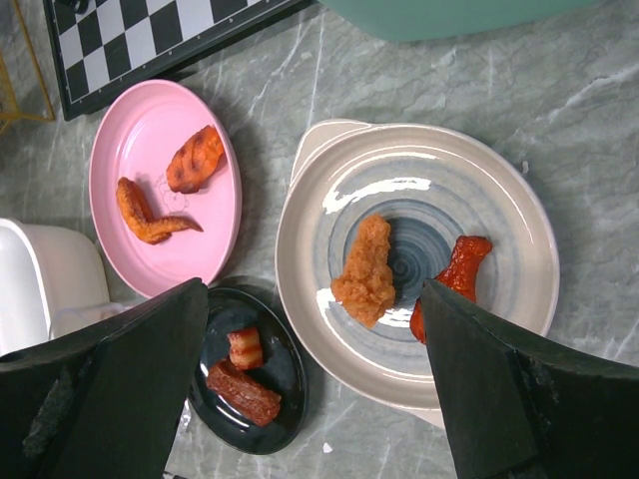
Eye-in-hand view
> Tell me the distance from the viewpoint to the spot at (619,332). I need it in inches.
About 8.6in from the camera.
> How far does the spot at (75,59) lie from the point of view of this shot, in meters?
0.401m from the camera.
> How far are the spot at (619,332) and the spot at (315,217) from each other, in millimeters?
About 201mm apart.
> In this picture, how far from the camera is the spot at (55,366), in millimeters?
Looks like 68mm.
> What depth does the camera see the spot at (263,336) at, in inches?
Looks like 13.4in.
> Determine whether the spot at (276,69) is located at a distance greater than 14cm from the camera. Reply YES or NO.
YES
